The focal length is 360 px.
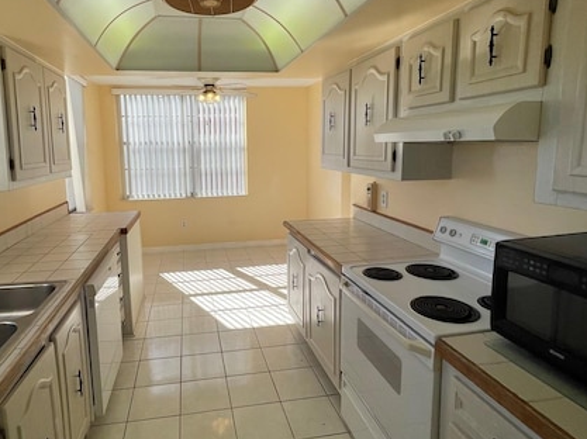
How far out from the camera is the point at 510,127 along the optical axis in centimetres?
134

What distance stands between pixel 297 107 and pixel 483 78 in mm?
3726

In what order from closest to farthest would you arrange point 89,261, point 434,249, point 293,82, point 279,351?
1. point 89,261
2. point 434,249
3. point 279,351
4. point 293,82

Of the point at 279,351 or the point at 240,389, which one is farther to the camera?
the point at 279,351

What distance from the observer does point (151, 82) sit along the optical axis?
413 cm

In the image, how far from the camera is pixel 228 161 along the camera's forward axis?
5.03 m

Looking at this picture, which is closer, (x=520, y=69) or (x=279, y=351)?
(x=520, y=69)

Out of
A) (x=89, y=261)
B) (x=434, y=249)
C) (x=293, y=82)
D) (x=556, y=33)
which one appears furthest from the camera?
(x=293, y=82)

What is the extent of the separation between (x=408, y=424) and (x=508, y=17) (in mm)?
1620

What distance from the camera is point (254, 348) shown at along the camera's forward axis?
2.87 m

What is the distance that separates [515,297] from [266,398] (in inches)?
63.9

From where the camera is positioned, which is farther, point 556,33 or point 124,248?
point 124,248

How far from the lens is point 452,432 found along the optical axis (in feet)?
4.41

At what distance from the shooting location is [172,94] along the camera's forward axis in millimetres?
4545

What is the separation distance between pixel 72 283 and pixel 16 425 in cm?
68

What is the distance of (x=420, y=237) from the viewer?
250cm

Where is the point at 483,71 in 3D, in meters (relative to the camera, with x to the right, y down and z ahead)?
(0.77, -0.63, 1.58)

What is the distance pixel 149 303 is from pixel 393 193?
2514 mm

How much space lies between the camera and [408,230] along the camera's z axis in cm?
261

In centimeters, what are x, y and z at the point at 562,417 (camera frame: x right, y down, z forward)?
(64, 48, 103)

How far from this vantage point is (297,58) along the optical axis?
2.66m

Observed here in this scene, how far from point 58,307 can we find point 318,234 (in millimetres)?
1772

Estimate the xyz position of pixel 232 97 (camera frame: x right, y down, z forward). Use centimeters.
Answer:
(-87, -171, 485)
